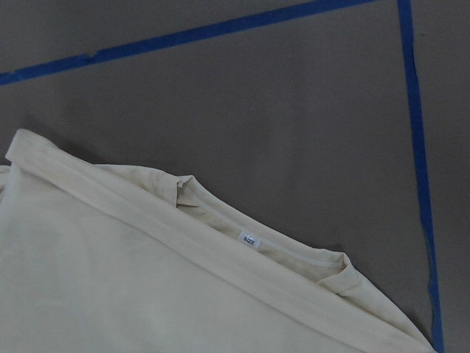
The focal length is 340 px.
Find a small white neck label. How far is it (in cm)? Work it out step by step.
Pixel: (245, 238)
Opposite edges: (240, 235), (259, 246)
Size in the image = sqrt((259 - 240)^2 + (246 - 235)^2) = 22 px
Physical size ≈ 2.0 cm
Depth = focal length * physical size / size in the image = 340 * 2.0 / 22 = 30.9 cm
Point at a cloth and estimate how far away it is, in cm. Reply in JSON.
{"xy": [125, 259], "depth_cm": 32.2}
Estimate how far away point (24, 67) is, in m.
0.297
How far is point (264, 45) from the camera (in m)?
0.282
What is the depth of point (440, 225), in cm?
29.7
